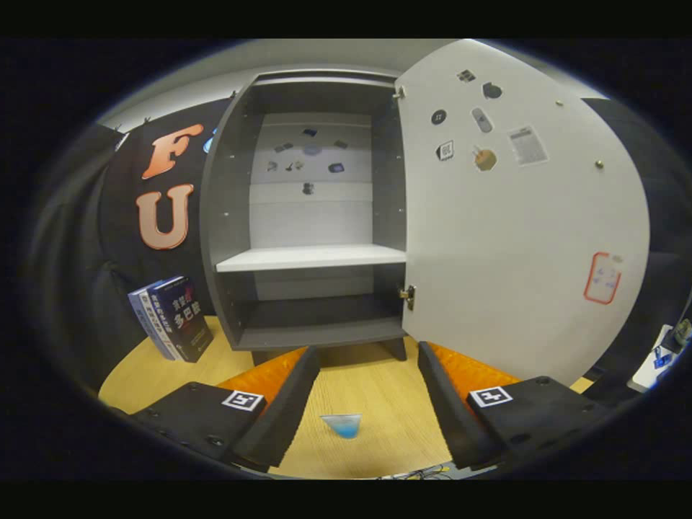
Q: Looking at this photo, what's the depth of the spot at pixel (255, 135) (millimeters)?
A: 589 mm.
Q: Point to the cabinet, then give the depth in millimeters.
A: (312, 209), 701 mm
